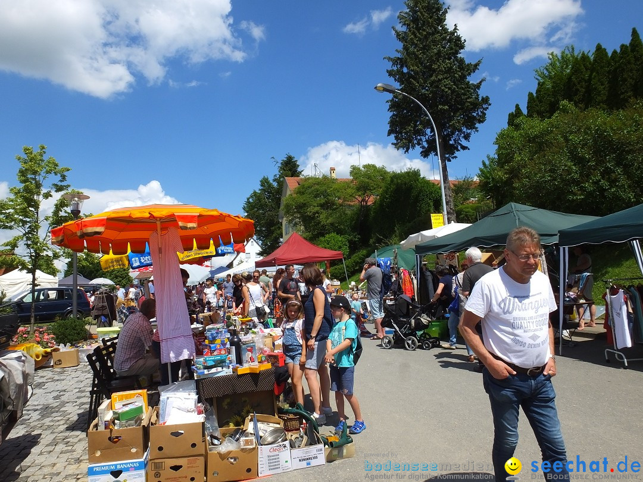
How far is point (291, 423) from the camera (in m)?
4.719
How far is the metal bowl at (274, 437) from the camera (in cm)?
423.4
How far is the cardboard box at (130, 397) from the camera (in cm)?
435.9
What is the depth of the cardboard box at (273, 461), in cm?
395.5
